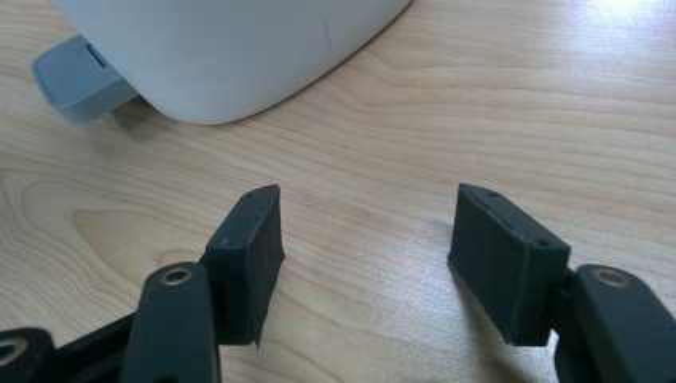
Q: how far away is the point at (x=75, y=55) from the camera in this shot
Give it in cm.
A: 16.9 cm
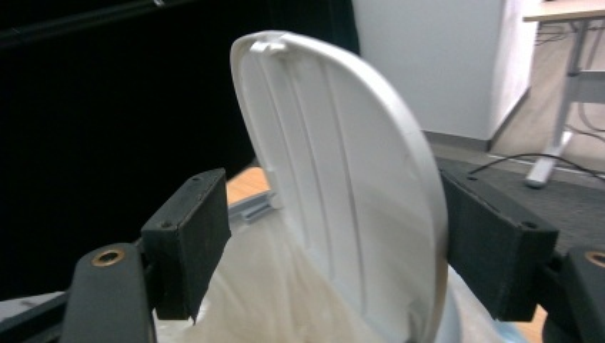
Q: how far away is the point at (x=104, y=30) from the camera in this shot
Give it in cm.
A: 89.3 cm
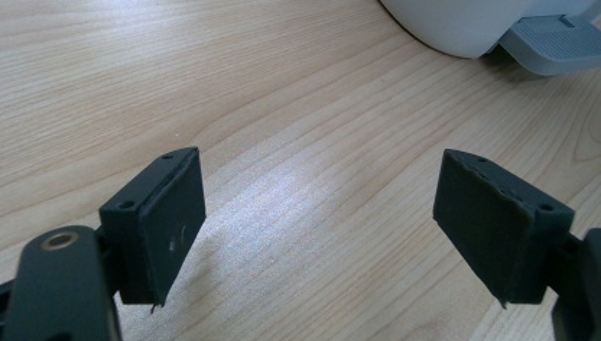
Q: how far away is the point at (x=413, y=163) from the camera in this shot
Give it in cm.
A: 15.8 cm
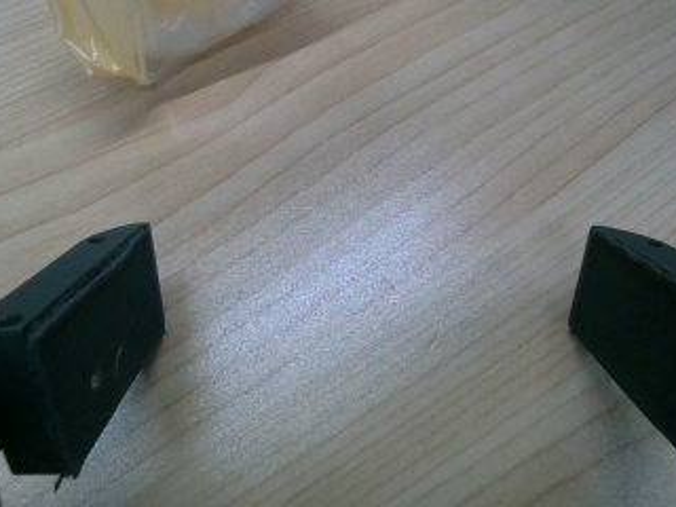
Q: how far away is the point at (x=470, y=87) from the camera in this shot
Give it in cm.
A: 12.3 cm
